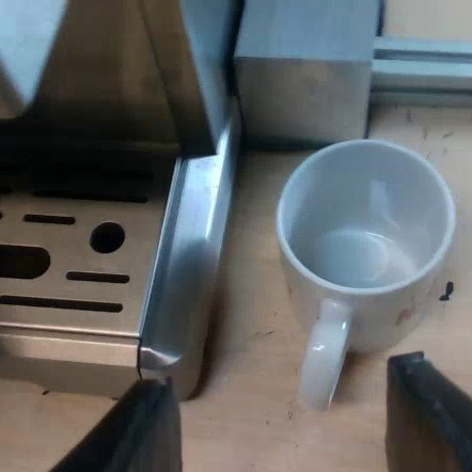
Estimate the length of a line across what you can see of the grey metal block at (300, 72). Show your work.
Real size ≈ 7.4 cm
Edges: (236, 72), (370, 72)
Size in pixels = 370 - 236 = 134 px
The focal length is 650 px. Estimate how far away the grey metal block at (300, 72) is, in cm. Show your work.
Distance = focal length * real size / size in pixels = 650 * 7.4 / 134 = 35.9 cm
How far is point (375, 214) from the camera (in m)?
0.361
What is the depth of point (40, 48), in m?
0.172
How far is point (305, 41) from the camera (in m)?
0.358
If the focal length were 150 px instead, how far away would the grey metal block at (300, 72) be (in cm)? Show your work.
Distance = focal length * real size / size in pixels = 150 * 7.4 / 134 = 8.3 cm
